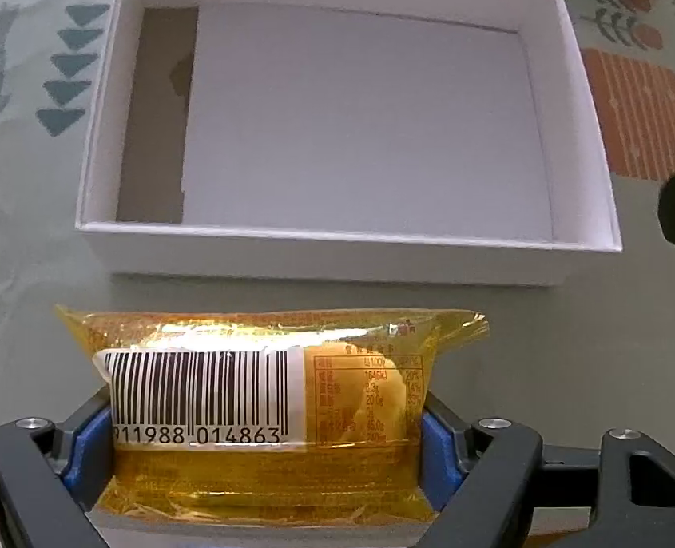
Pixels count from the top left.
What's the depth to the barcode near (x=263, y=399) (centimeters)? 11.9 cm
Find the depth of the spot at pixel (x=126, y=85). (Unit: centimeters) 30.0 cm
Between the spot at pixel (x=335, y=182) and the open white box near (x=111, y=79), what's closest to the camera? The open white box near (x=111, y=79)
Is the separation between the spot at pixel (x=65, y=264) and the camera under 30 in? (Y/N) Y
